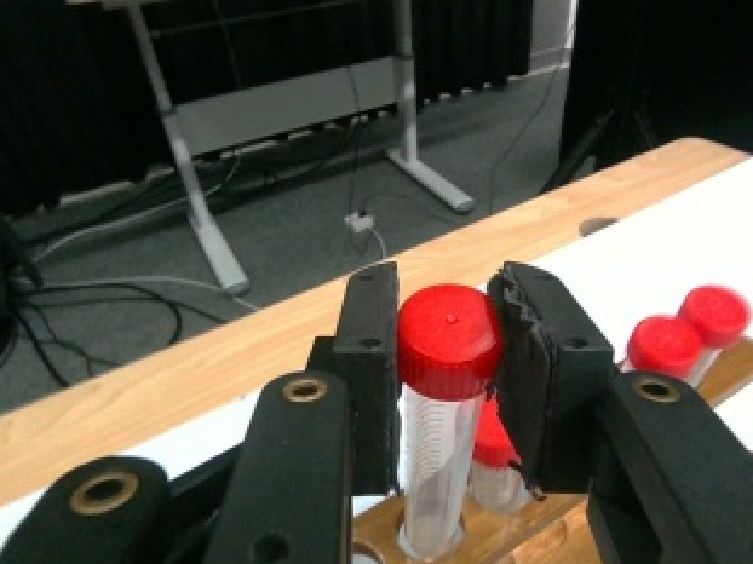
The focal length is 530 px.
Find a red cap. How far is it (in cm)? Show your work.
Pixel: (451, 335)
Opposite edges: (450, 286), (450, 400)
Span in pixels = 400 - 286 = 114 px
True span ≈ 1.9 cm
Distance = focal length * true span / span in pixels = 530 * 1.9 / 114 = 8.8 cm
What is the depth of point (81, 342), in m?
1.317
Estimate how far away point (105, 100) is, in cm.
175.7
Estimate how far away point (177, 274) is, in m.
1.507
